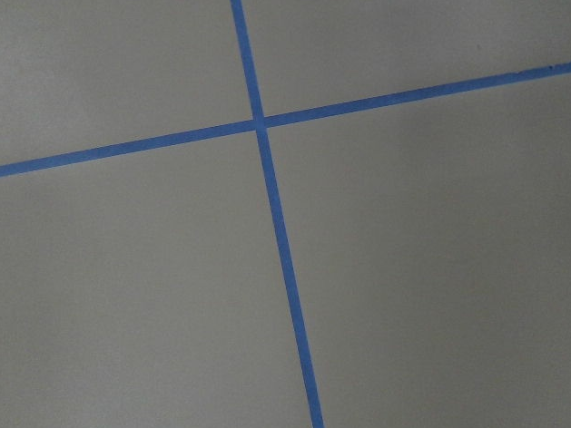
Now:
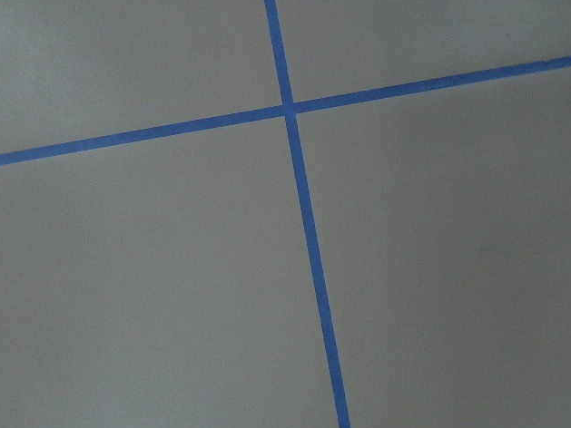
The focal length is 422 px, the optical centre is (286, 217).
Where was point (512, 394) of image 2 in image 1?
[482, 403]
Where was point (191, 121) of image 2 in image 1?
[161, 136]
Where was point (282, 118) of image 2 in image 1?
[253, 132]
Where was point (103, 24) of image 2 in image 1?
[72, 39]
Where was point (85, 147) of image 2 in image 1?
[57, 163]
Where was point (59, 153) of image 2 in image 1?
[30, 170]
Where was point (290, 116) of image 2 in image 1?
[260, 130]
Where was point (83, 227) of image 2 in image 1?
[55, 243]
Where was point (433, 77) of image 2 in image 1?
[402, 90]
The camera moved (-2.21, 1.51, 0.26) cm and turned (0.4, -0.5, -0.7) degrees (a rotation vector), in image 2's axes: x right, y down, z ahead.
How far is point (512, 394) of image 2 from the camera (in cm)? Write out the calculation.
In image 1: (482, 403)
Lens distortion: small
Corrected for the turn = (482, 403) rotated by (-0.4, 0.5, 0.7) degrees = (485, 410)
Shift in x = 485 - 512 = -27 px
Pixels from centre = 485 - 286 = 199 px
Depth = (focal length * move right - pixels from centre * move ahead) / shift = (422 * (-2.21) - 199 * 0.26) / (-27) = (-932.62 - 51.74) / (-27) = -984.36 / (-27) = 36.5 cm
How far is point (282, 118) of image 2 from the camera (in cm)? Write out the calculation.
In image 1: (253, 132)
Lens distortion: small
Corrected for the turn = (253, 132) rotated by (-0.4, 0.5, 0.7) degrees = (258, 135)
Shift in x = 258 - 282 = -24 px
Pixels from centre = 258 - 286 = -28 px
Depth = (focal length * move right - pixels from centre * move ahead) / shift = (422 * (-2.21) - (-28) * 0.26) / (-24) = (-932.62 - (-7.28)) / (-24) = -925.34 / (-24) = 38.6 cm
